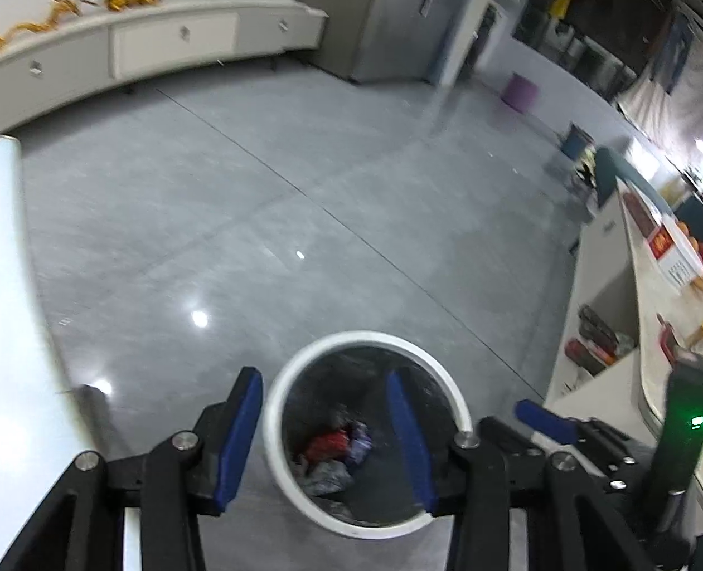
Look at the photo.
**Give the 3D distance separating point (218, 496) and the white round trash bin at (286, 468). Give it in centimetres.**
25.9 centimeters

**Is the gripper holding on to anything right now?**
No, nothing

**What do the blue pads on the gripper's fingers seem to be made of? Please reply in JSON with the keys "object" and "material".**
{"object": "blue finger pads", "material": "rubber or soft plastic"}

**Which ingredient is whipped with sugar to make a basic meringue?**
Egg whites

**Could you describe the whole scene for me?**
A gripper with dark jaws and blue pads is open above an indoor room with a shiny grey floor. Pale furniture stands along the left and right sides, with drawers at the upper left and a cluttered surface on the right. Clothes or fabric hang in the background at the upper right.

**Depth of point (338, 476) from the viewer, in centimetres?**
45.5 centimeters

**Estimate depth: point (512, 245). Give it in centimetres.**
115.3 centimeters

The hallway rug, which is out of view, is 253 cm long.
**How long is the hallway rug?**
The hallway rug is 253 cm long.

**Does the camera see the white round trash bin at (286, 468) at a greater distance than the spot at (328, 443)?**
no

